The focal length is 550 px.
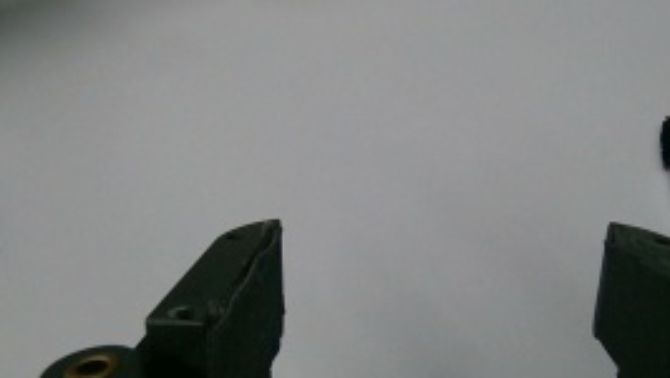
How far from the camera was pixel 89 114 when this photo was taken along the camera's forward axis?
325 millimetres

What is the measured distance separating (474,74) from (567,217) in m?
0.10

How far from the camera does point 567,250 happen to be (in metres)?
0.19

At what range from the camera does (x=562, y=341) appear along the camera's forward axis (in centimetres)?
17.1

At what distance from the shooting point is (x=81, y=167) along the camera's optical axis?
0.965ft

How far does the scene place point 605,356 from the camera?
164mm

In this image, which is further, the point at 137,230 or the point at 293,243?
the point at 137,230

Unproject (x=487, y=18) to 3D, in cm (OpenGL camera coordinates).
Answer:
(8.4, 9.3, -29.9)

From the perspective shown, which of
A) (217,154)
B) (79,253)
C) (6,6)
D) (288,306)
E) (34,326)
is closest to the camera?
(288,306)

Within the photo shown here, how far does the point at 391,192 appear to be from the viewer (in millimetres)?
232

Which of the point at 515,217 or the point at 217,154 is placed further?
the point at 217,154

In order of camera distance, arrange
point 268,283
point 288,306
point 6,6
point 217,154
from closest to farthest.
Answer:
point 268,283 → point 288,306 → point 217,154 → point 6,6

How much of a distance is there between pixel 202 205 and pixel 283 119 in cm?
6.1

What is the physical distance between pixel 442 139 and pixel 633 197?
0.08 metres

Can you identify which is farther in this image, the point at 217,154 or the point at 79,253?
the point at 217,154

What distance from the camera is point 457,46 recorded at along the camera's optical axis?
0.29 m

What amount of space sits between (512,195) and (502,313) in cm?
5.3

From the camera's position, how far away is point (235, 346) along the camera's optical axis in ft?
0.25

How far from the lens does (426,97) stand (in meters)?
0.27

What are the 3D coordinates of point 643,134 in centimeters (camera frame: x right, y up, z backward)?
(12.9, 2.3, -21.9)

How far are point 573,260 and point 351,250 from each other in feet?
0.27

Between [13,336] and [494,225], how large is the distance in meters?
0.20

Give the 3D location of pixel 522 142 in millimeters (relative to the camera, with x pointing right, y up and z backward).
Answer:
(82, 20, -232)
